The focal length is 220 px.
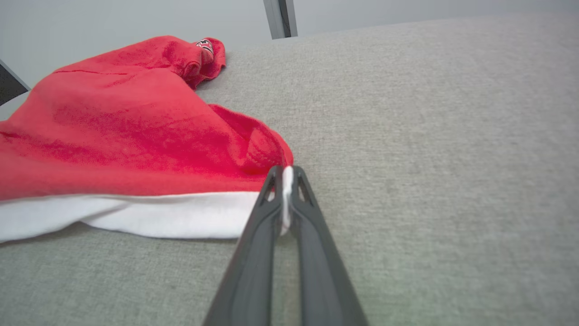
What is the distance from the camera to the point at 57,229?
0.428 feet

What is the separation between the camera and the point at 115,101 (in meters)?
0.150

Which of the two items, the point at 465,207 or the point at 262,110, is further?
the point at 262,110

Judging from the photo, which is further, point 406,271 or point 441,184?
point 441,184

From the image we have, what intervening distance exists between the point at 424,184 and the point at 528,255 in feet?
0.160

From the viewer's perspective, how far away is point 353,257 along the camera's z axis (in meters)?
0.099

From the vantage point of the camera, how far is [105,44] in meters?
0.654

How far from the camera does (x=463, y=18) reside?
0.262m

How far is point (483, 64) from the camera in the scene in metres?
0.178

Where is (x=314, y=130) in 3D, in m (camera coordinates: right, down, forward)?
(0.018, -0.021, 0.155)

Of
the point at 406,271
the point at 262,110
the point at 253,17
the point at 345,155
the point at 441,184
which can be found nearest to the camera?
the point at 406,271

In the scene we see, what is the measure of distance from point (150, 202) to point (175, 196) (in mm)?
16

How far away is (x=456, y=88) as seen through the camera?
0.531ft

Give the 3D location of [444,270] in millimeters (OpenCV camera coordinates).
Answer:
(65, 46, 89)

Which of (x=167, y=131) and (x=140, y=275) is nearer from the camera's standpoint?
(x=140, y=275)

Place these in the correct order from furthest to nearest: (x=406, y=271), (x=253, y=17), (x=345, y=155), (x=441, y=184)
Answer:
(x=253, y=17), (x=345, y=155), (x=441, y=184), (x=406, y=271)

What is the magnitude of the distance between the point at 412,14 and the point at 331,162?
580 millimetres

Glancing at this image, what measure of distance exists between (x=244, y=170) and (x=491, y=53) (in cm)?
23.8

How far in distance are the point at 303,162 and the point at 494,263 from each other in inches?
3.95

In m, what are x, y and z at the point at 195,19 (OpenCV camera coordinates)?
(-0.249, -0.379, 0.584)

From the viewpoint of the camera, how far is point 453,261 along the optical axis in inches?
3.59

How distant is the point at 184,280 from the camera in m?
0.105
